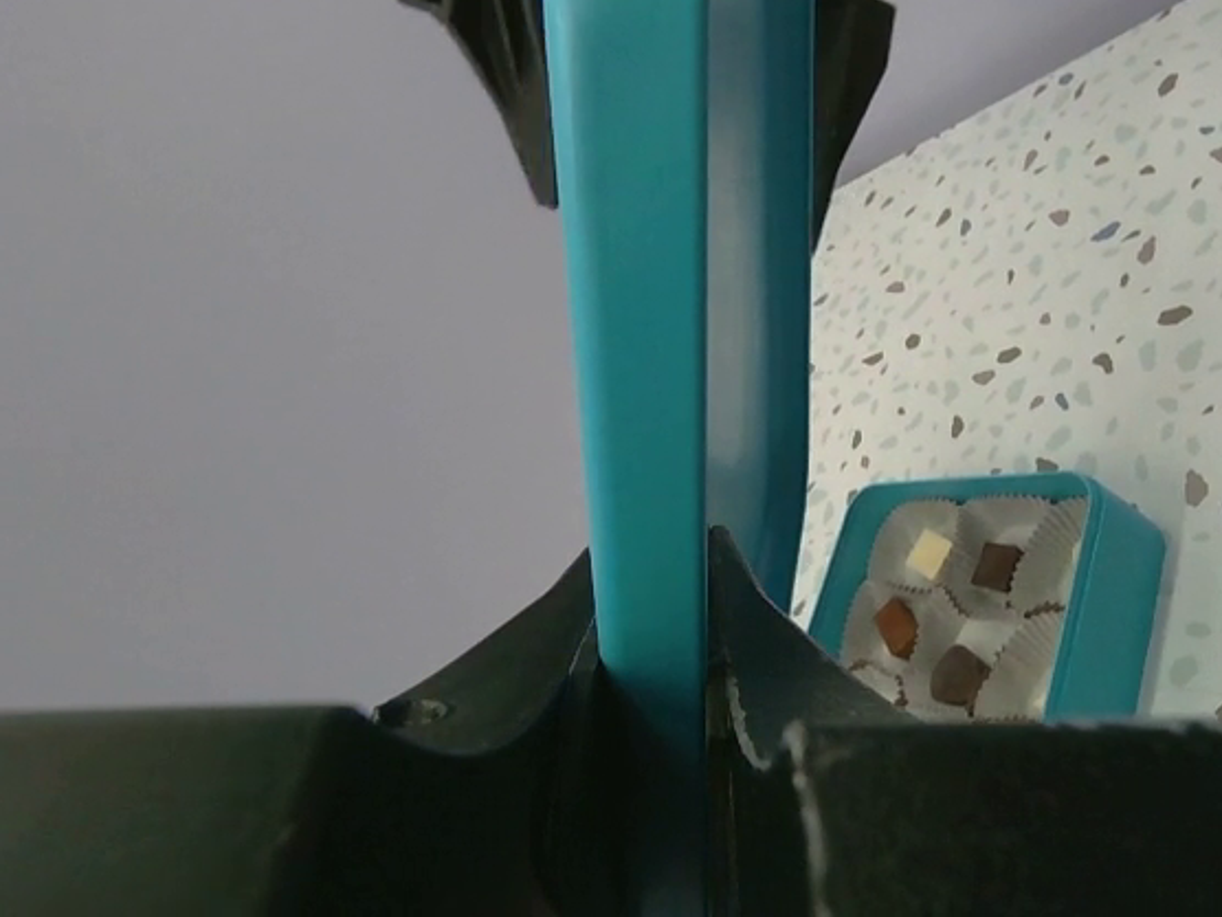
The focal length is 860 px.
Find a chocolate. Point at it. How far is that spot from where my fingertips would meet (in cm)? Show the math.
Where the fingertips would meet: pixel (669, 538), depth ≈ 14.8 cm
Chocolate: pixel (895, 621), depth ≈ 52.7 cm
Ahead = object depth - fingertip depth = 52.7 - 14.8 = 37.9 cm
Right of the fingertips ≈ 11.8 cm
Down from the fingertips ≈ 11.4 cm
Straight-line distance = sqrt(ahead^2 + right^2 + down^2) = sqrt(37.9^2 + 11.8^2 + 11.4^2) = 41.3 cm
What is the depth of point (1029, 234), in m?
0.642
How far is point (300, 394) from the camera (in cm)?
65.2
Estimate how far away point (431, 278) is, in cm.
72.3
